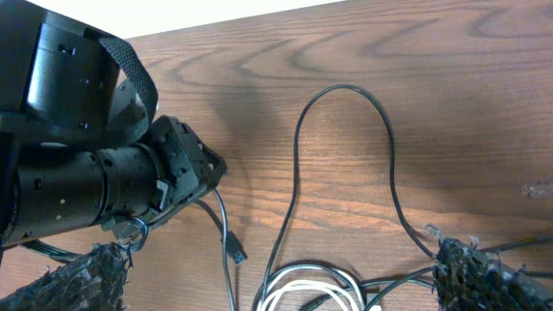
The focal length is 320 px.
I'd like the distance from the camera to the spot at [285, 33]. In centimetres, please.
about 49.2 cm
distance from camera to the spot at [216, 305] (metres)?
about 0.358 m
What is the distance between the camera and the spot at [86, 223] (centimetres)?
about 19.1 cm
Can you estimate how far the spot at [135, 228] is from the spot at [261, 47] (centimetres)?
about 34.2 cm
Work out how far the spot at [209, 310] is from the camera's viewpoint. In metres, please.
about 0.357 m
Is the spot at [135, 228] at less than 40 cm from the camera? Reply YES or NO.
YES
